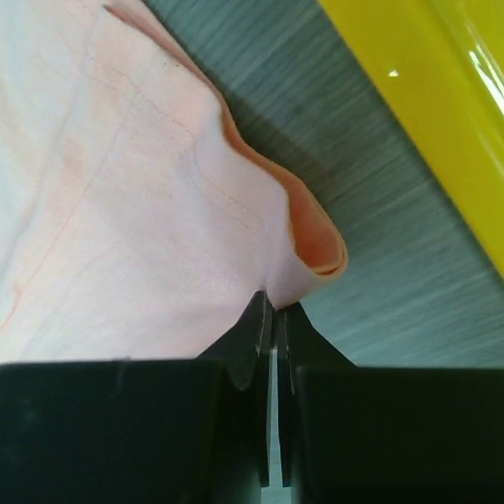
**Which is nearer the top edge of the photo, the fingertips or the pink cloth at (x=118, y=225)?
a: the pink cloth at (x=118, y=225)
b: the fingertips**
a

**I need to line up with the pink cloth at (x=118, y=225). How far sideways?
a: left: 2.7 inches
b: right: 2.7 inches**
a

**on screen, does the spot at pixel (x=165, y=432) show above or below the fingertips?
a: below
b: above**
a

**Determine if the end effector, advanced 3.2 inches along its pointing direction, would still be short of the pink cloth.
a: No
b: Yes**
a

